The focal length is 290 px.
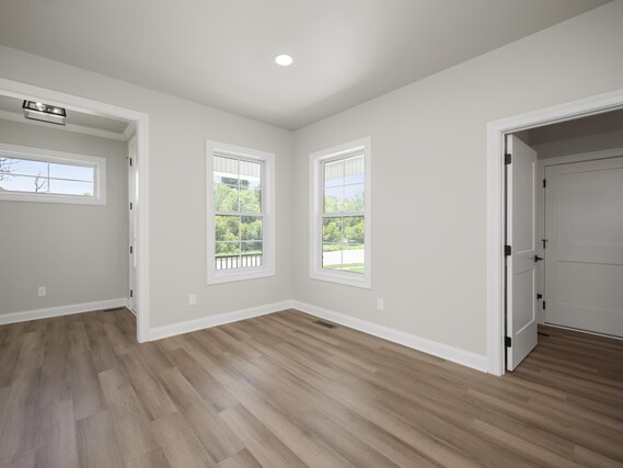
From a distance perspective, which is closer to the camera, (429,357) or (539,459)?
(539,459)

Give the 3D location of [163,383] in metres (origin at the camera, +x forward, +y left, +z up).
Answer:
(2.34, 1.23, -1.24)

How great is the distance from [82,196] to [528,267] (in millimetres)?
5974

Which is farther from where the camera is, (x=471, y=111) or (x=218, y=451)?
(x=471, y=111)

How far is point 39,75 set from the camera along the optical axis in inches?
100

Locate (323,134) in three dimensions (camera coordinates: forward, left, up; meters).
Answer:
(4.19, -0.16, 1.44)

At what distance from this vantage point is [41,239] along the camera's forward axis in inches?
156

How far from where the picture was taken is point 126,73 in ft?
9.42

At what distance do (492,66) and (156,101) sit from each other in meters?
3.45

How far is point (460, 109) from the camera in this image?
2.82 meters

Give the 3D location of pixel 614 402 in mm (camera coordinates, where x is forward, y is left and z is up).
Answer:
(2219, -2208, -1233)

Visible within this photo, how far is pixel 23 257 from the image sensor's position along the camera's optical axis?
12.6ft

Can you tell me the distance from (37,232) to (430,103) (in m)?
5.40

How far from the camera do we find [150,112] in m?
3.22

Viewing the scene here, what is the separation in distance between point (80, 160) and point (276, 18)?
156 inches

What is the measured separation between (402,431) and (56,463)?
1.99m

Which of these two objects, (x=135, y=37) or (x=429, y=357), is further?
(x=429, y=357)

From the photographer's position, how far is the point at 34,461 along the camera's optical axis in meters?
1.50

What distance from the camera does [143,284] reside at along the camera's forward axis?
3157 mm

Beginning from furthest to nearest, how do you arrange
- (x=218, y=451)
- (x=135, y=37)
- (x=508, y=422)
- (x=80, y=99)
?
(x=80, y=99) > (x=135, y=37) > (x=508, y=422) > (x=218, y=451)

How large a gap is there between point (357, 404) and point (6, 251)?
4.88m

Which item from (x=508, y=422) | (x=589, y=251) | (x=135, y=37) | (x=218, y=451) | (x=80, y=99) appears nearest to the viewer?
(x=218, y=451)

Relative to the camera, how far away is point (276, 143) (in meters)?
4.49
